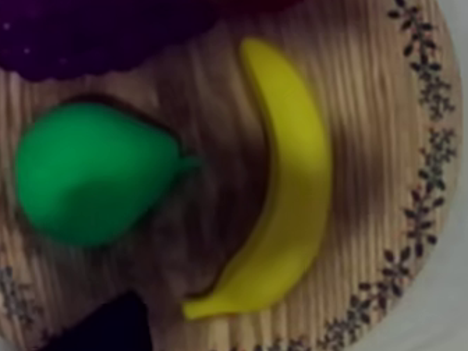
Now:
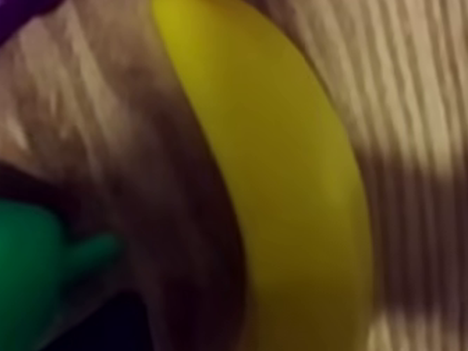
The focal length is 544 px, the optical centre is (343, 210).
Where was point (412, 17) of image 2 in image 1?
[355, 68]
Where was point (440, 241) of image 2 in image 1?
[364, 182]
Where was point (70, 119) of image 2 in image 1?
[184, 96]
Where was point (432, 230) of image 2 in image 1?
[360, 176]
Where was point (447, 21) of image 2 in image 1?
[371, 71]
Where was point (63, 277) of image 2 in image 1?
[175, 169]
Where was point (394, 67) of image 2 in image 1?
[345, 92]
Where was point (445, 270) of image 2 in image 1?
[366, 199]
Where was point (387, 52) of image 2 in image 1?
[342, 84]
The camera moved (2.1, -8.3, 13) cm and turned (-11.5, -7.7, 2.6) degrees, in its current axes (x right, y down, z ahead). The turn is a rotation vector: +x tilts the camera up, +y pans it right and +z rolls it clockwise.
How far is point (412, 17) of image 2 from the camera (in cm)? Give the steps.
Same point in image 1: (355, 68)
Lens distortion: too large to triangulate
Depth by eye ≈ 13.3 cm
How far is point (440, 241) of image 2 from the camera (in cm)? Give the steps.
Same point in image 1: (364, 182)
Lens distortion: small
Corrected for the turn = (364, 182) rotated by (11.5, 7.7, -2.6) degrees = (436, 66)
Disparity in y = 66 − 241 = -175 px
Pixels from centre = 66 − 210 = -144 px
Depth = (focal length × move down − pixels from centre × move ahead) / disparity = (544 × (-8.3) − (-144) × 13) / (-175) = (-4515.2 − (-1872)) / (-175) = -2643.2 / (-175) = 15.1 cm
